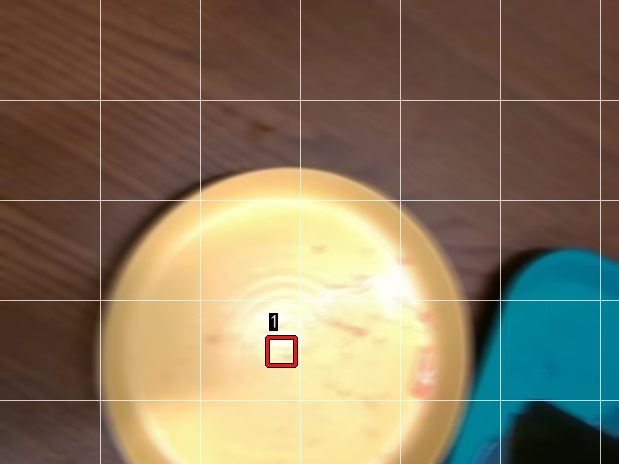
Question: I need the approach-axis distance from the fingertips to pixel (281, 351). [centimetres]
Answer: 17.3 centimeters

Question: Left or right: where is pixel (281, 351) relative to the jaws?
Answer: right

